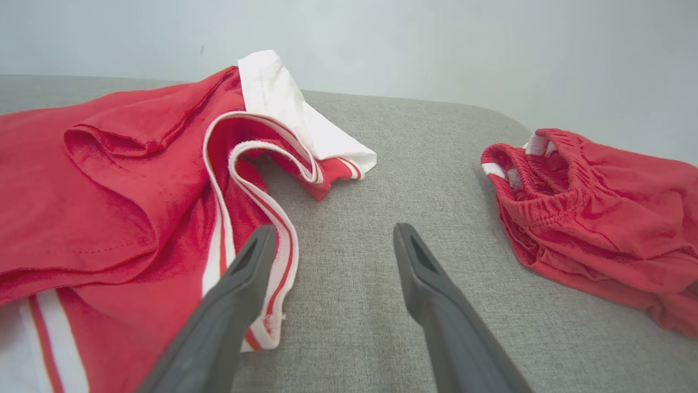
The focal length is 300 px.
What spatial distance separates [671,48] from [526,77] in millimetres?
263

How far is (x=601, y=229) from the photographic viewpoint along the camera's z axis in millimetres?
164

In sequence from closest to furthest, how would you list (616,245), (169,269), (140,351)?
(140,351) → (169,269) → (616,245)

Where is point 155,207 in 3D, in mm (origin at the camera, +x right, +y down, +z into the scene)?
(-93, 5, 141)

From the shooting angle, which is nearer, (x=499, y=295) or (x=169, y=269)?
(x=169, y=269)

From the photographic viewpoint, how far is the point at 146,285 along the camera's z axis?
0.129m

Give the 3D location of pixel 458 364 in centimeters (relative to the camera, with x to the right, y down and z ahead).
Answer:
(2.4, 3.7, 6.2)

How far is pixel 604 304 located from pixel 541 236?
59 millimetres

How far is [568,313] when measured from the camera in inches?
6.37

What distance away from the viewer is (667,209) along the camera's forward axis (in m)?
0.173

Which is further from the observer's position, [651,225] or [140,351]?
[651,225]

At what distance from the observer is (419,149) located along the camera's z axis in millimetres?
283

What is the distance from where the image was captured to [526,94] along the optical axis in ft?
1.889

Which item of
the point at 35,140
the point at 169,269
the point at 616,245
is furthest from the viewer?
the point at 35,140

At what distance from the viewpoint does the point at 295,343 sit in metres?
0.130

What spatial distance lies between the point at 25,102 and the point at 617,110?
896 millimetres

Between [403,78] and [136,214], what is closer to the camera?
[136,214]

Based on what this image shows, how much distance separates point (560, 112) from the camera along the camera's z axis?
0.599m

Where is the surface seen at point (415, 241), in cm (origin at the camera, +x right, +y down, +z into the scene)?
(2.2, 1.5, 9.9)

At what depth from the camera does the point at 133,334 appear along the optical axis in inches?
4.59

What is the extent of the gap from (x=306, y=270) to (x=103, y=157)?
14.3 centimetres

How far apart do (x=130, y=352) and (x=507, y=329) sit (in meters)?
0.178

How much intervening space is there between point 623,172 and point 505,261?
10.0 cm
